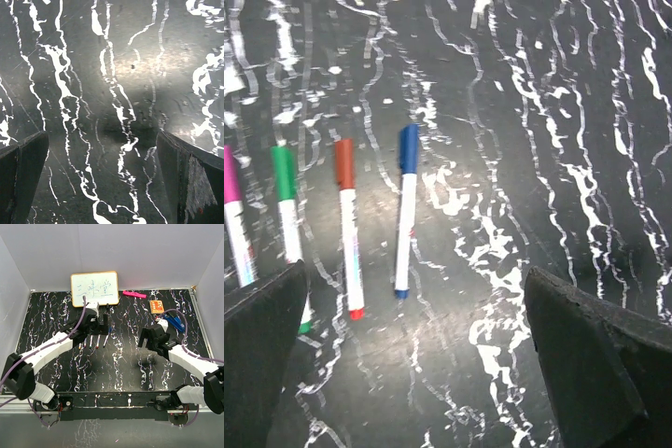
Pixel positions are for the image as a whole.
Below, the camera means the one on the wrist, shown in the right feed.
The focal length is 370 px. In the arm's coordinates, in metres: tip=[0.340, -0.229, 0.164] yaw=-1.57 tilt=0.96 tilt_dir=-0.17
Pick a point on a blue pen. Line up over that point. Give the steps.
Blue pen: pixel (402, 233)
Going straight down, the gripper lands at: (374, 263)
Offset right in the picture ≈ 0.023 m
Offset up in the picture ≈ 0.024 m
Picture right, in the arm's axes = (cos(yaw), sin(yaw)) = (cos(-1.57), sin(-1.57)) = (0.001, -1.000)
Picture up, in the arm's axes = (-sin(yaw), cos(yaw)) = (1.000, 0.001)
Move = offset right × picture right + offset up × picture up = 0.023 × (0.001, -1.000) + 0.024 × (1.000, 0.001) = (0.024, -0.023) m
Goal = tip + move = (0.340, -0.229) + (0.024, -0.023) = (0.364, -0.252) m
Length of the move = √(0.024² + (-0.023)²) = 0.033 m
Lined up to begin with (within 0.02 m)? 0.033 ≥ 0.02, so no
